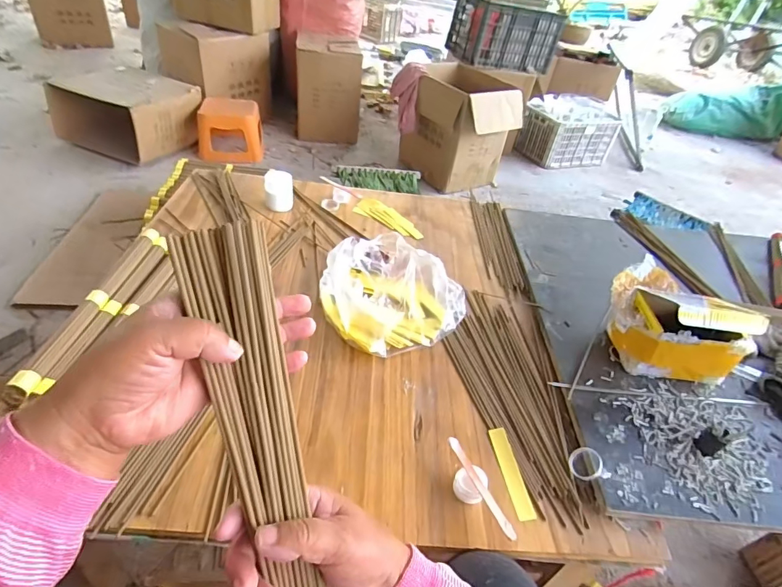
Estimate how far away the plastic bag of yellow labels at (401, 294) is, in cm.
69.9
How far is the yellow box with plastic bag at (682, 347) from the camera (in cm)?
67.8
